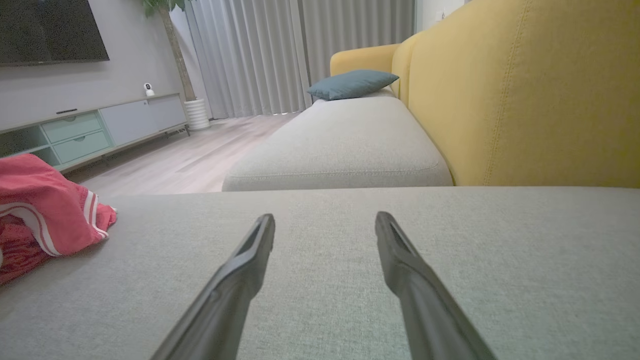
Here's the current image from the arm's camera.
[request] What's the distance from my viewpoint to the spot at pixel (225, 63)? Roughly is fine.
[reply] 3.7 m
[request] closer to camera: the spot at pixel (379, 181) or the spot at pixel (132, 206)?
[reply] the spot at pixel (132, 206)
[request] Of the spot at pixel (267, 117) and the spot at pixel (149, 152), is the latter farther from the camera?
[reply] no
